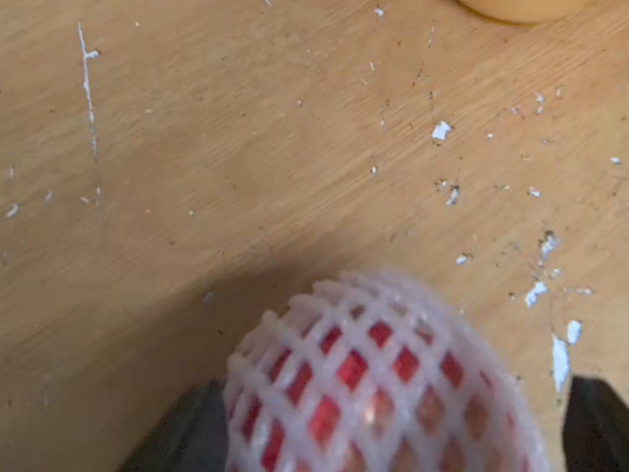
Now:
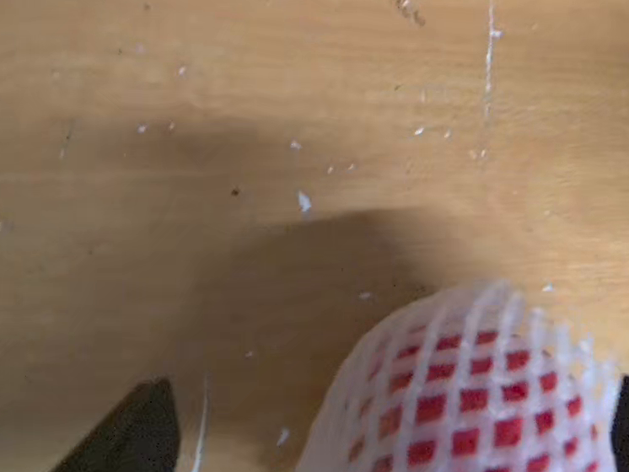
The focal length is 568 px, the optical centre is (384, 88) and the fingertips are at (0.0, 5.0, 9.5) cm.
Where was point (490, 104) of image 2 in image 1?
[97, 134]
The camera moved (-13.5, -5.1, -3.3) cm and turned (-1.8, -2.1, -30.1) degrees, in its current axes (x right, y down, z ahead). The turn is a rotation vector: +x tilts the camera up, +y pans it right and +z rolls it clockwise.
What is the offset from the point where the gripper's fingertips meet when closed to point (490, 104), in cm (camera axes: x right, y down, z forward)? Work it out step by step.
Same point in image 1: (97, 134)
Lens distortion: small
Without the rotation = (97, 134) rotated by (1.8, 2.1, 30.1) degrees = (141, -26)
Disparity in x = 141 − 490 = -349 px
Pixels from centre = 141 − 384 = -243 px
Depth = (focal length × move right − pixels from centre × move ahead) / disparity = (568 × (-13.5) − (-243) × (-3.3)) / (-349) = (-7668 − 801.9) / (-349) = -8469.9 / (-349) = 24.3 cm
Right of the camera = (x − centre x) × depth / focal length = (490 − 384) × 24.3 / 568 = 4.5 cm
Down from the camera = (y − centre y) × depth / focal length = (104 − 88) × 24.3 / 568 = 0.7 cm
Offset = (right, down, depth) − fingertips = (4.5, 0.7, 24.3) − (0.0, 5.0, 9.5) = (4.5, -4.3, 14.8) cm
Would the fingertips close on that exact spot? no
